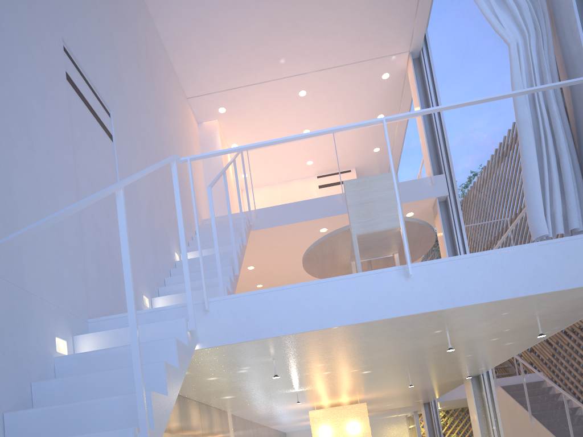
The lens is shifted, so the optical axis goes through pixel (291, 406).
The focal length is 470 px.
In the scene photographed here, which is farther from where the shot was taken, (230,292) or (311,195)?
(311,195)

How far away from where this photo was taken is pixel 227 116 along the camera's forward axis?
12.9 ft

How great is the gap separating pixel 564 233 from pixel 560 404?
362 cm

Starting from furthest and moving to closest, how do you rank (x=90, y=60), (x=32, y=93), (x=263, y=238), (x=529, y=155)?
1. (x=263, y=238)
2. (x=90, y=60)
3. (x=529, y=155)
4. (x=32, y=93)

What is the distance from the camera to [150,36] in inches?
114

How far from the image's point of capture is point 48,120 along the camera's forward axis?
152 cm

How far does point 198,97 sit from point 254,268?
4.47ft

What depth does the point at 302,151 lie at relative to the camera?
14.8 feet

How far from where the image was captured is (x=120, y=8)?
2.42m

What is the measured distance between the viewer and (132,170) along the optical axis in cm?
223

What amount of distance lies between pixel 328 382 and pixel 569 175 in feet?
4.80

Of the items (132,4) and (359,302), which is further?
(132,4)

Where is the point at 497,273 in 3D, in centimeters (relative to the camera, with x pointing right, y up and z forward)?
(64, 42, 147)

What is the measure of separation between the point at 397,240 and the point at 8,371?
1368 millimetres

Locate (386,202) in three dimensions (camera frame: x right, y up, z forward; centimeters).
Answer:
(34, 73, 168)

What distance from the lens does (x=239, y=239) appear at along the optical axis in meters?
2.91

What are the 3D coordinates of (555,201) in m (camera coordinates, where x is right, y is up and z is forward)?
(0.89, 0.69, 1.58)

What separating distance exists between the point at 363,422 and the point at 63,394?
8.32ft

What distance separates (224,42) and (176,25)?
13.5 inches

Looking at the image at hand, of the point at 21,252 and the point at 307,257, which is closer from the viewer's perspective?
the point at 21,252

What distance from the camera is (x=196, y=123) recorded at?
12.8 feet

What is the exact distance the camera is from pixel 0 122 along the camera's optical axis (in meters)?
1.27

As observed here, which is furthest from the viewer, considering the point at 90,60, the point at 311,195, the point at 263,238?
the point at 311,195
